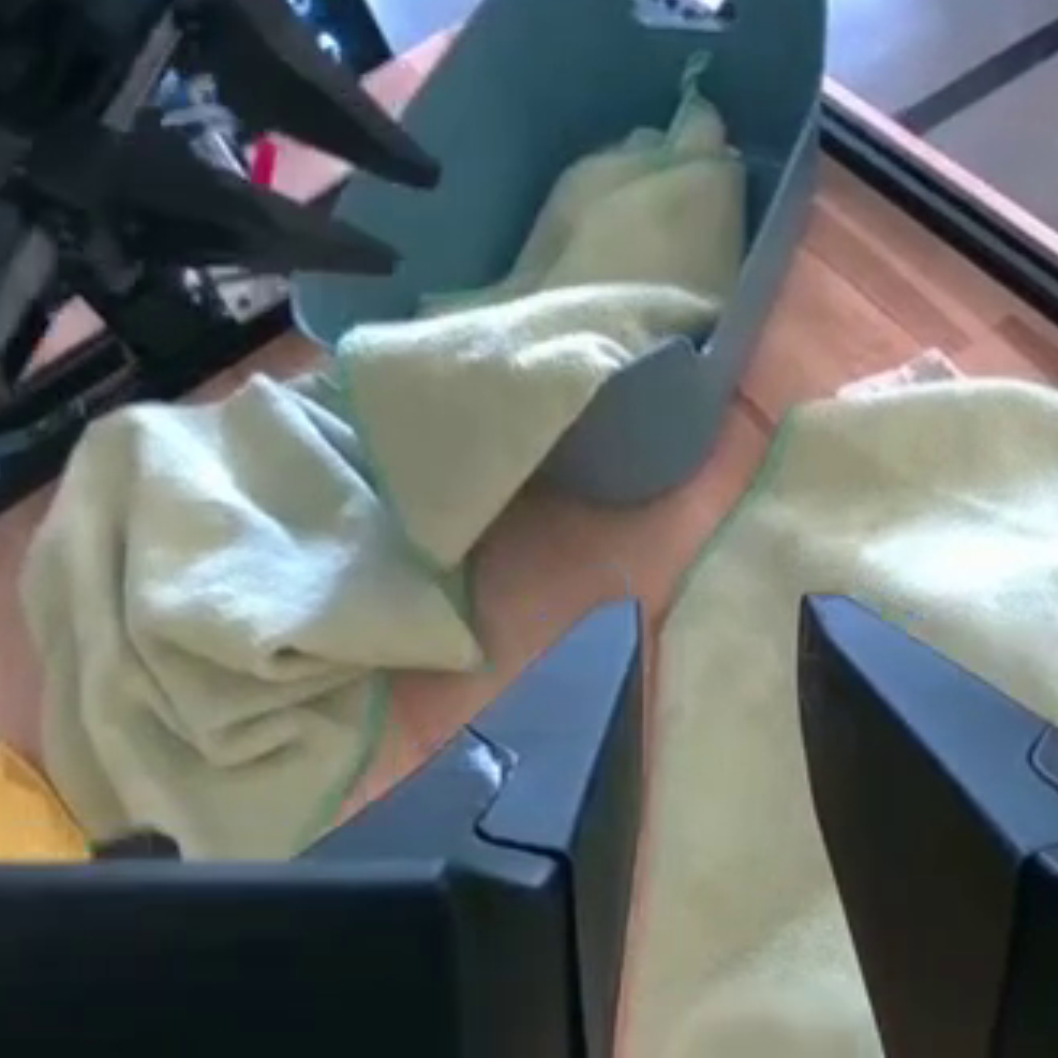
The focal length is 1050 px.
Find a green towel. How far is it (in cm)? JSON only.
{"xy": [268, 516], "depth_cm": 49.7}
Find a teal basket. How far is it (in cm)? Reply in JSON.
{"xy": [554, 78], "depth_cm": 59.0}
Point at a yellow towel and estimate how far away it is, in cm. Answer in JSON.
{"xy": [1, 821], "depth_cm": 46.5}
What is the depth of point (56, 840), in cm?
46.0
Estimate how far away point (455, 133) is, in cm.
54.7
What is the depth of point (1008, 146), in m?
1.646
